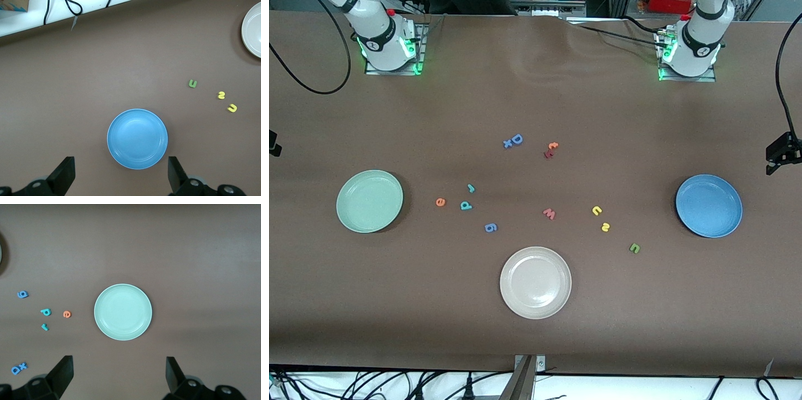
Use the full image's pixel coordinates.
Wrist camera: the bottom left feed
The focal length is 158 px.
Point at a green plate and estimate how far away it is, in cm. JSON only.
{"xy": [122, 312], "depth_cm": 56.2}
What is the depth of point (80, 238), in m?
0.536
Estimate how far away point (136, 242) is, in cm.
53.2
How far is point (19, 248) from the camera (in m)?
0.548
